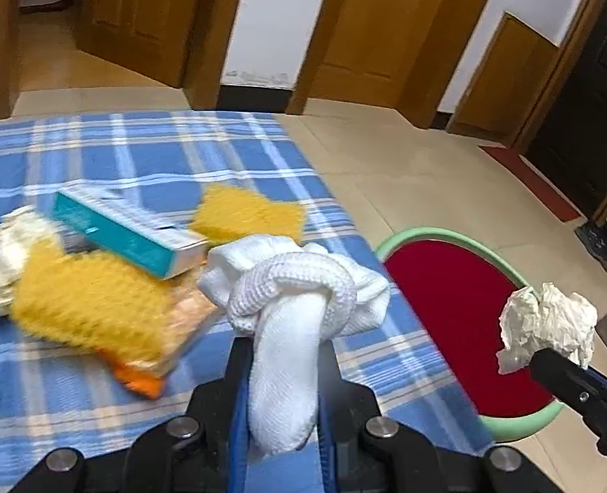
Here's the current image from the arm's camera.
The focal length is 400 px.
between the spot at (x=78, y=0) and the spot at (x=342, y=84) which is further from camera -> The spot at (x=78, y=0).
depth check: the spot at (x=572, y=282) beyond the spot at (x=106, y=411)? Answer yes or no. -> yes
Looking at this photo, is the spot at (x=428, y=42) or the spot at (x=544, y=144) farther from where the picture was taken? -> The spot at (x=544, y=144), it's more distant.
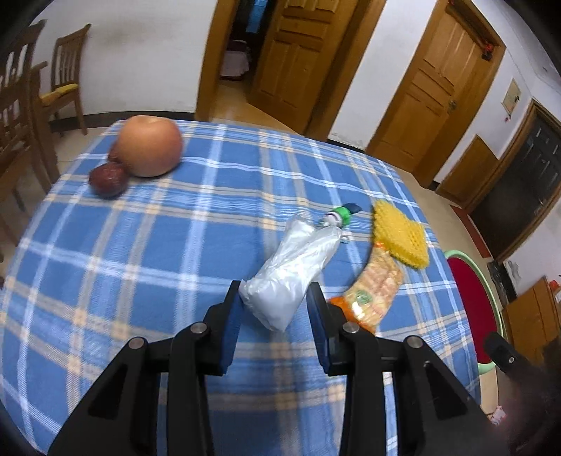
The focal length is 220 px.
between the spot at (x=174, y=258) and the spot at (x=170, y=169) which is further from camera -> The spot at (x=170, y=169).
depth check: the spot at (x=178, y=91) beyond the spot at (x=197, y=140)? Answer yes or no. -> yes
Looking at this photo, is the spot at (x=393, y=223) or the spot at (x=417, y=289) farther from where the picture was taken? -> The spot at (x=393, y=223), it's more distant.
